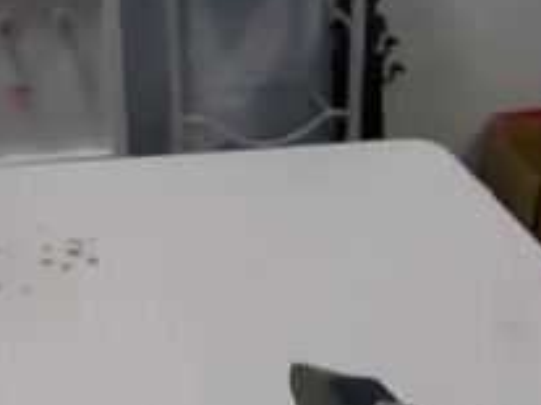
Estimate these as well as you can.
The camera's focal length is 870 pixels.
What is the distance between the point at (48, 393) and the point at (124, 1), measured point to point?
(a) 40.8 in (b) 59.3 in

(b)

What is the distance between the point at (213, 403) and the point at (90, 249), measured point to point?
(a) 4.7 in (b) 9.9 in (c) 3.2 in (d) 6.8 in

(d)

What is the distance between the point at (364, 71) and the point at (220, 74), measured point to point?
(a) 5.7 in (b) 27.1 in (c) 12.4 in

(c)

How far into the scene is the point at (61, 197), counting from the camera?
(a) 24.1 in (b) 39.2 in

(a)

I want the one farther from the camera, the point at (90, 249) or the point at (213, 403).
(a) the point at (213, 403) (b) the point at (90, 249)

(b)

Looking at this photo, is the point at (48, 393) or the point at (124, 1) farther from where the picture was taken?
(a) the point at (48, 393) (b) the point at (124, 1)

(b)

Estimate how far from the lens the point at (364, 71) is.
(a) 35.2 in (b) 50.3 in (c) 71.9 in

(c)

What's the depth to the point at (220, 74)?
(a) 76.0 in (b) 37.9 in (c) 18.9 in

(a)

